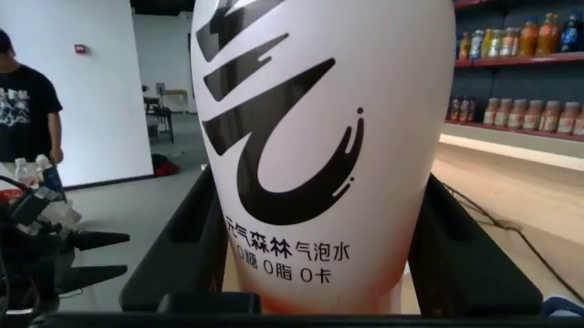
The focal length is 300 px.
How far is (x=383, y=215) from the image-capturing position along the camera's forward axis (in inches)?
2.94

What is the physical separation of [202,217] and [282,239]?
2.8 centimetres

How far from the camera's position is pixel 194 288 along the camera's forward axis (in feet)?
0.219

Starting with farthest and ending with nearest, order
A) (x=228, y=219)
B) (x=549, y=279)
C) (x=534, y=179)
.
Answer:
1. (x=534, y=179)
2. (x=549, y=279)
3. (x=228, y=219)

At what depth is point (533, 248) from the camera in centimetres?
51.4

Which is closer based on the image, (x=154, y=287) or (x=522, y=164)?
(x=154, y=287)

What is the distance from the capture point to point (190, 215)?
0.088 m

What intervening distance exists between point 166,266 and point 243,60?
51 millimetres

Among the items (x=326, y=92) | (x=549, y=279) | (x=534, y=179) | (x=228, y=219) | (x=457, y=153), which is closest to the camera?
(x=326, y=92)

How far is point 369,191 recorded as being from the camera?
70mm

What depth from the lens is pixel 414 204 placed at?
0.080 metres

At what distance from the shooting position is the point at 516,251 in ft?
1.705

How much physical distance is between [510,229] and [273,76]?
70.6 centimetres

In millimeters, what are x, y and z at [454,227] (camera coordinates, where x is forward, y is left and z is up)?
(85, -47, -18)

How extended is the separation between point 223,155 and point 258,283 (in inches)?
1.59

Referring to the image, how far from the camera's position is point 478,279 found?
0.224 feet

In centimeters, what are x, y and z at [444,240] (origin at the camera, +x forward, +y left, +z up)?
(7.9, -4.1, -2.1)

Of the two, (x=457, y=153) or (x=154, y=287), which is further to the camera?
(x=457, y=153)

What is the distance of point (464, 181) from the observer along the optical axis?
0.717 m

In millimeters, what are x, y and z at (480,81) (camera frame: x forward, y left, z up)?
(2052, -1307, 571)

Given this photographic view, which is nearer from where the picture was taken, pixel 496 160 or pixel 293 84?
pixel 293 84
